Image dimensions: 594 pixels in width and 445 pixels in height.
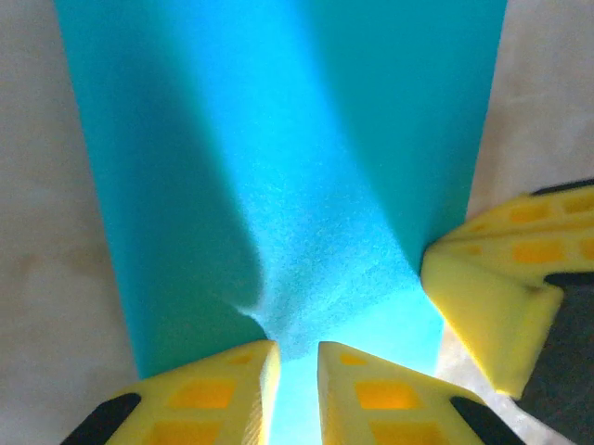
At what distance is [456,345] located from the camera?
14.0 centimetres

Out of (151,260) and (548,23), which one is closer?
(151,260)

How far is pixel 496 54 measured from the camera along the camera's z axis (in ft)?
0.302

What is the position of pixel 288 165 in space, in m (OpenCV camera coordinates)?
(-0.001, -0.012, 0.075)

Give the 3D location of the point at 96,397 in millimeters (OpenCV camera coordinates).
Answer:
(-39, 35, 73)

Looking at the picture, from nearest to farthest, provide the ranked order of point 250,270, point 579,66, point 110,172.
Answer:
point 110,172 < point 250,270 < point 579,66

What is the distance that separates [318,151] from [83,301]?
0.054m

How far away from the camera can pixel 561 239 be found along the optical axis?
0.278 ft

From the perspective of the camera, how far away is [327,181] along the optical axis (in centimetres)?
8.2

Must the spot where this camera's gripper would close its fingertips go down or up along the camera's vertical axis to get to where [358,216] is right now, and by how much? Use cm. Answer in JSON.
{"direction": "up", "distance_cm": 3.7}

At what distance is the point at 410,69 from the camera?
80 mm

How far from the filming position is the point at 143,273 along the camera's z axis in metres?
0.068

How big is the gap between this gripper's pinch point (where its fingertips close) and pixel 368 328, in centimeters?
2.7

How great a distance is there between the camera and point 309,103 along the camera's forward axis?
0.236ft

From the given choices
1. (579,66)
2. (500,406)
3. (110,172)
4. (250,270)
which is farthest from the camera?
(500,406)

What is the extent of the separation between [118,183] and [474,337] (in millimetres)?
90

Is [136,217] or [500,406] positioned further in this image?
[500,406]

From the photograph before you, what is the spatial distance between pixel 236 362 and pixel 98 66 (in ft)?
0.196

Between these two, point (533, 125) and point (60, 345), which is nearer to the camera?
point (60, 345)

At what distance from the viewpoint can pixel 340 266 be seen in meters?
0.094

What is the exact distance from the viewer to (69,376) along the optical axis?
6.8 centimetres

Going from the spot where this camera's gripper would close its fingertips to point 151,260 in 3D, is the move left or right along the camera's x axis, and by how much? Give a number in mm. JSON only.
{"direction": "left", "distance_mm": 27}

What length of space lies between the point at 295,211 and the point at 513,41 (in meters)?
0.073

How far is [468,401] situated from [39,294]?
7.5 cm

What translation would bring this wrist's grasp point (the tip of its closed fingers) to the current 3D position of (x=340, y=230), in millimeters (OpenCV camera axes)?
(11, -33, -5)

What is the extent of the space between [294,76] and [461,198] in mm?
66

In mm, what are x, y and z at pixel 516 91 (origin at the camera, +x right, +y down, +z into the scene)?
(63, -38, 101)
